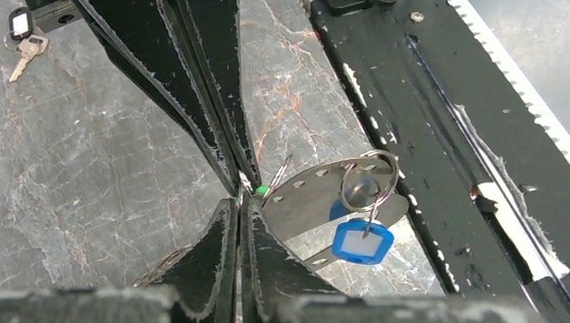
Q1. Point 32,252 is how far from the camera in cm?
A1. about 30.1 cm

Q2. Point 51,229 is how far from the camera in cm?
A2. about 30.9 cm

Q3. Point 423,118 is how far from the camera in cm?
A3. about 34.6 cm

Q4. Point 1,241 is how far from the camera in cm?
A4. about 30.5 cm

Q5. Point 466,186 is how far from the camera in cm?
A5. about 32.1 cm

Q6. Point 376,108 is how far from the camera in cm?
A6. about 35.1 cm

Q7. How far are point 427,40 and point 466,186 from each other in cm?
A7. about 13.3 cm

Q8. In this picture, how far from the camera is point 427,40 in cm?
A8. about 37.9 cm

